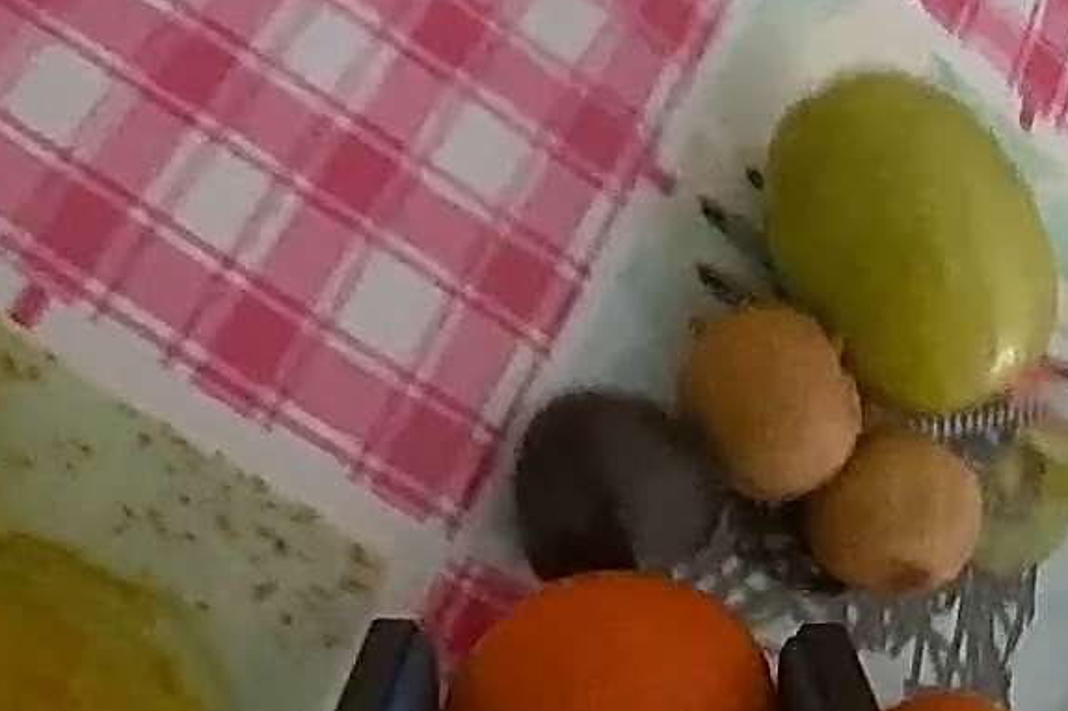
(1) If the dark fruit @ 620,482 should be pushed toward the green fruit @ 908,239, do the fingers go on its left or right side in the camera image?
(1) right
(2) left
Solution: (2)
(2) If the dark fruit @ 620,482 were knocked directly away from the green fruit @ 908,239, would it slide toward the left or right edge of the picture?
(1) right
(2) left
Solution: (2)
